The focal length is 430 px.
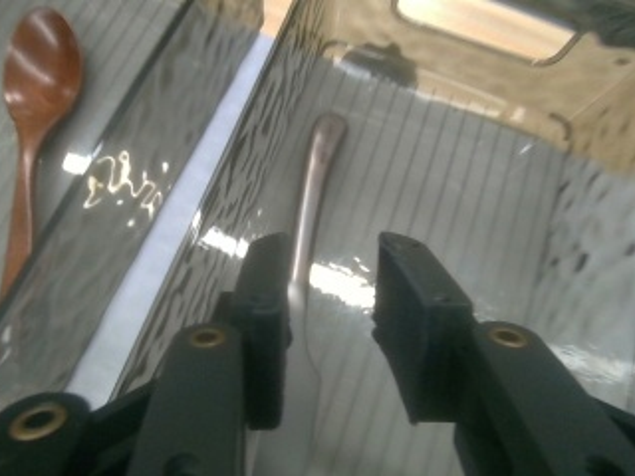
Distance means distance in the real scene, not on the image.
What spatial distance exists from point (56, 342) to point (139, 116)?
9.8 cm

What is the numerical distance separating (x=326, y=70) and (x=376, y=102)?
3.3 centimetres

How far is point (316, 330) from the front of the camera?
8.28 inches

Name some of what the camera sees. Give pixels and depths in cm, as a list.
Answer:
- utensil (308, 225): 22.3 cm

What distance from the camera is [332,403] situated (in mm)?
203

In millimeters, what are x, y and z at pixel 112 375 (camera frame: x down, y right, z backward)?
(66, -98, -200)

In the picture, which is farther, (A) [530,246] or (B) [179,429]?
(A) [530,246]

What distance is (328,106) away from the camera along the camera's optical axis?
24.0cm

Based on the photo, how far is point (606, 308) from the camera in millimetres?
168

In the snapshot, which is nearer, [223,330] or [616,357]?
[223,330]

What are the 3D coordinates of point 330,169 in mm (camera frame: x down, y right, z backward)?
(-37, 7, -232)

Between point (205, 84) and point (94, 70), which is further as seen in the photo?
point (94, 70)

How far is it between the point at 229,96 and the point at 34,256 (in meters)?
0.139

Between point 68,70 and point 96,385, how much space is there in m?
0.160

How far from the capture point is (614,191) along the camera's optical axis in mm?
188

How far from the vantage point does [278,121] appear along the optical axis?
0.207 m

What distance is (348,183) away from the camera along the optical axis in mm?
231

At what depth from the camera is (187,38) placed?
0.572 feet
